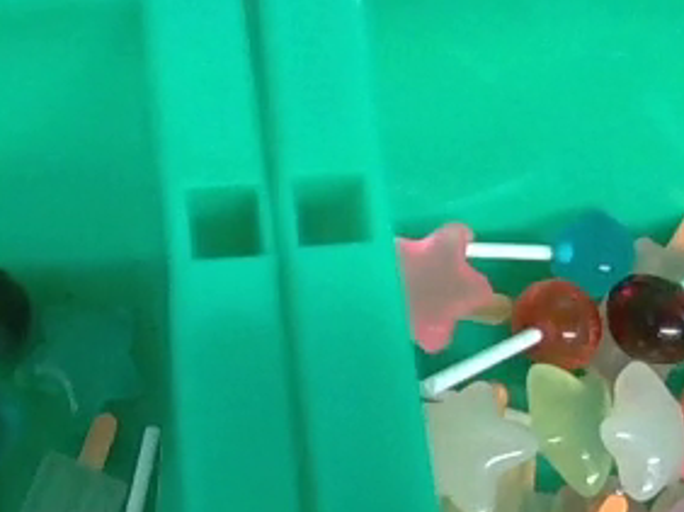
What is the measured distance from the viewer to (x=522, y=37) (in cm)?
12.0

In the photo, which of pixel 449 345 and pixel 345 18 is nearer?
pixel 345 18

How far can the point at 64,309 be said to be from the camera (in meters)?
0.153

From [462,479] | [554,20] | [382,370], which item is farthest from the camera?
[462,479]

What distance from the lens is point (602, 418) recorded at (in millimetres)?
156

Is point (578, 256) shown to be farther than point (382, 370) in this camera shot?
Yes

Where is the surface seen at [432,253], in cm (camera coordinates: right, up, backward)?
(1.4, 0.0, -15.8)

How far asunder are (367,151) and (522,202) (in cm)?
7.0

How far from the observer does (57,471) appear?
5.71 inches

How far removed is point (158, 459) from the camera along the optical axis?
0.149 meters

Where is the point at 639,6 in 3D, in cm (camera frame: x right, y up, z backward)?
(3.4, 2.8, -11.7)

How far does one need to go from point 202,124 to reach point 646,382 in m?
0.097

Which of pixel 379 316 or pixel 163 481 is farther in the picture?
pixel 163 481

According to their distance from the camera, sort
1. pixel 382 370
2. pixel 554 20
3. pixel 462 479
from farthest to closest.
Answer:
pixel 462 479 → pixel 554 20 → pixel 382 370

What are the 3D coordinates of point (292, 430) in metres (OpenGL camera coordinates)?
(-0.004, -0.015, -0.082)

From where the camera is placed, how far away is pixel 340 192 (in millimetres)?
93

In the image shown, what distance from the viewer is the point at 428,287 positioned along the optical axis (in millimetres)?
156

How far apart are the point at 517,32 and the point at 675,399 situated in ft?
0.245

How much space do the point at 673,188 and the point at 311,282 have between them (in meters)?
0.097

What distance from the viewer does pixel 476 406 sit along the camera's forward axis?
151 millimetres

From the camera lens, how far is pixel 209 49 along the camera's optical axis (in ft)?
0.313

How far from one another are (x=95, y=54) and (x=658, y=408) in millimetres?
104

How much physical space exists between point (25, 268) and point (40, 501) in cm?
3.8
